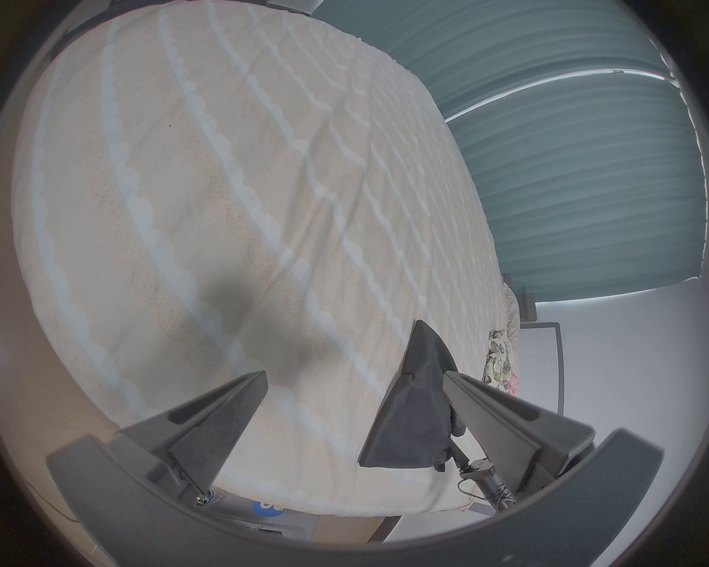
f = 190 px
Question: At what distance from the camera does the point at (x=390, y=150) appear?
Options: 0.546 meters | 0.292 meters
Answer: 0.292 meters

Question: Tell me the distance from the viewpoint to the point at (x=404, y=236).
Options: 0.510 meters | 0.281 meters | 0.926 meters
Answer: 0.281 meters

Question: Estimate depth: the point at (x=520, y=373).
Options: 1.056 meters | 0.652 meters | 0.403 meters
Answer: 1.056 meters

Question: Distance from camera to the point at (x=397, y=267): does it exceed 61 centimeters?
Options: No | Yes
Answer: No

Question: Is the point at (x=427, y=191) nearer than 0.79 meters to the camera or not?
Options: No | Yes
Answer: Yes

